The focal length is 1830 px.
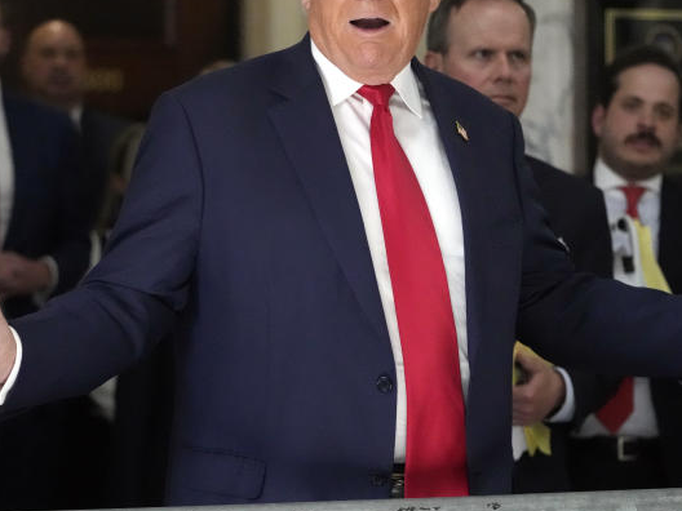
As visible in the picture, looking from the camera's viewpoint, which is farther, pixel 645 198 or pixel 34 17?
pixel 34 17

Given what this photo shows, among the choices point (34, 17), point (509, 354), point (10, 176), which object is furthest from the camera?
point (34, 17)

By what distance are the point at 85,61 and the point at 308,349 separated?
5.07 m

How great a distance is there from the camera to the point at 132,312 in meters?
2.85

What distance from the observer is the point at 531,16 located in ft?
14.6

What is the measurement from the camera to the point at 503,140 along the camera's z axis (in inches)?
128

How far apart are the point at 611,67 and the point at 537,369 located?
56.2 inches

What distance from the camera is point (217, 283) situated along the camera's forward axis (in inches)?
116

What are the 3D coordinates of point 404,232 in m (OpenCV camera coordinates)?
(0.10, -0.04, 3.00)

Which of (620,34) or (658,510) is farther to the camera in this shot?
(620,34)

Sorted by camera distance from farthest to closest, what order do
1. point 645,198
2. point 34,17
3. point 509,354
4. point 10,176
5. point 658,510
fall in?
1. point 34,17
2. point 10,176
3. point 645,198
4. point 509,354
5. point 658,510

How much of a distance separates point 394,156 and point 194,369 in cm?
49

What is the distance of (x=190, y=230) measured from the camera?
294 cm

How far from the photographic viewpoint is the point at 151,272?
289cm

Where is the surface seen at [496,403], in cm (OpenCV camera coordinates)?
(26, 24, 304)

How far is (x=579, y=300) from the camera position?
3.25 meters

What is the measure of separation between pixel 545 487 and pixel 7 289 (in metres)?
2.06

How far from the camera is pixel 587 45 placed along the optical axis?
6.26 metres

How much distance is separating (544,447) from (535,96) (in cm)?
236

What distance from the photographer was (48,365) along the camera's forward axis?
2666 millimetres

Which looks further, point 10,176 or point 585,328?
point 10,176

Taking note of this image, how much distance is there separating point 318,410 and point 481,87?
1.55 metres

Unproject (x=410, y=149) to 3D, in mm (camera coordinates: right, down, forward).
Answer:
(118, -182, 3134)
